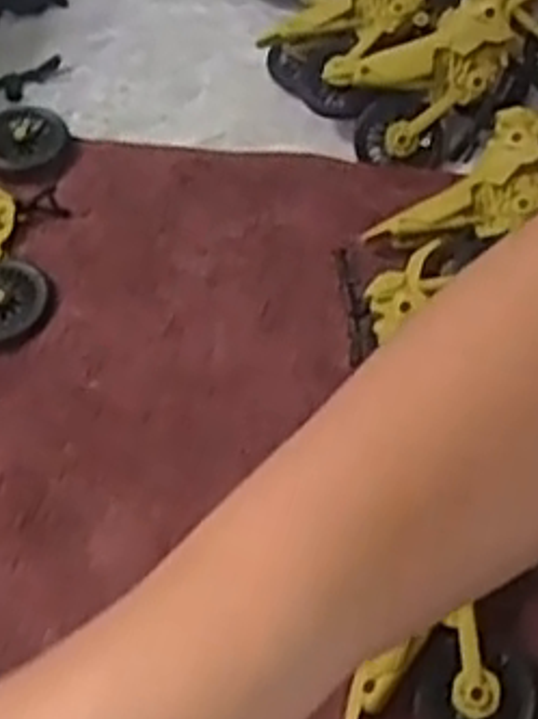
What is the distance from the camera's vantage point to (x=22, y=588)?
1.461 feet

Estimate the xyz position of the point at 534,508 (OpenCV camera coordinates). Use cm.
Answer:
(6.6, 3.7, 31.2)

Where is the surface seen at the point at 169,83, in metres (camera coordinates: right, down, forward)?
(-0.048, -0.131, 0.586)

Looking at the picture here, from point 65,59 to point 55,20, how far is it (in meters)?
0.035

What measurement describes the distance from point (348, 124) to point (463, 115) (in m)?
0.051

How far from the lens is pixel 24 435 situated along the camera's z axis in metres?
0.478

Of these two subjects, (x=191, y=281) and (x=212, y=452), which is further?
(x=191, y=281)

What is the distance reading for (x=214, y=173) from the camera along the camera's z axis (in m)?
0.540

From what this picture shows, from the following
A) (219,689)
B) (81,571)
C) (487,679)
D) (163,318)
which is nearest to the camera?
(219,689)

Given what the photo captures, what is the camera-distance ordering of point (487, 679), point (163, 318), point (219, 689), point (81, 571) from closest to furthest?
1. point (219, 689)
2. point (487, 679)
3. point (81, 571)
4. point (163, 318)

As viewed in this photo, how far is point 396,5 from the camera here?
54.3 centimetres

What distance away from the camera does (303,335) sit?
48.6 cm

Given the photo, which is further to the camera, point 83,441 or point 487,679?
point 83,441

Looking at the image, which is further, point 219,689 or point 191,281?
point 191,281

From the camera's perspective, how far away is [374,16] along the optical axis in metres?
0.543

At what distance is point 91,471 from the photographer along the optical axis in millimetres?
467

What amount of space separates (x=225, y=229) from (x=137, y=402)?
0.282ft

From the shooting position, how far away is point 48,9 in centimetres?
62.8

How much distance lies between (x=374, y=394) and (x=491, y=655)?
139 millimetres

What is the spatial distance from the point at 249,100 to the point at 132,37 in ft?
0.250

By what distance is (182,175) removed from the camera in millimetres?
541

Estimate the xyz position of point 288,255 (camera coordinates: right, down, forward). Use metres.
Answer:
(0.008, -0.042, 0.509)

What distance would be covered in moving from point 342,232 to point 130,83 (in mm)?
149
